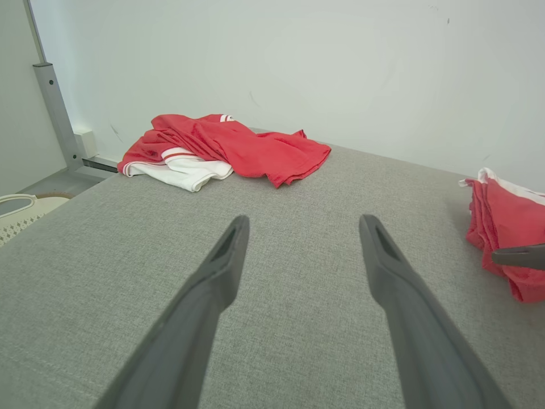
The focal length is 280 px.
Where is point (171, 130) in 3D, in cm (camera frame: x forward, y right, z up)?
(40.5, -14.2, 10.5)

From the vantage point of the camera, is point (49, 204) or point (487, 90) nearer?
point (487, 90)

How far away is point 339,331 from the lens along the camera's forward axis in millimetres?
211

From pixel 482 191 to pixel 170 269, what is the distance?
337mm

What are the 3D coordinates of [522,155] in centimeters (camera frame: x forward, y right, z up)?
(55.3, 56.6, 11.2)

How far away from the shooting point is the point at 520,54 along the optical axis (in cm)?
48.1

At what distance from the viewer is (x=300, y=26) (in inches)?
24.01

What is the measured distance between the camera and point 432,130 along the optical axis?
1.971 feet

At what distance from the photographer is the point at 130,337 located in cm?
20.8

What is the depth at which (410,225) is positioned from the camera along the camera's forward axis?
0.996 feet

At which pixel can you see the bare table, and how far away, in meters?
[306, 221], 0.305 meters

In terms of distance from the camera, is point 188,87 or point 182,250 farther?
point 188,87

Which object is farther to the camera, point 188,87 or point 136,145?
point 188,87

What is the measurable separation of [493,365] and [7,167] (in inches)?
42.06

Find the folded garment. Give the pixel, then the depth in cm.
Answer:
[528, 226], 25.4 cm

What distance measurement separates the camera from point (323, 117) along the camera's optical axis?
2.220ft

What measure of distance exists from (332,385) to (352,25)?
25.77 inches

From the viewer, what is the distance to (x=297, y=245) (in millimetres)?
276

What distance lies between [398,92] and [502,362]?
22.24 inches
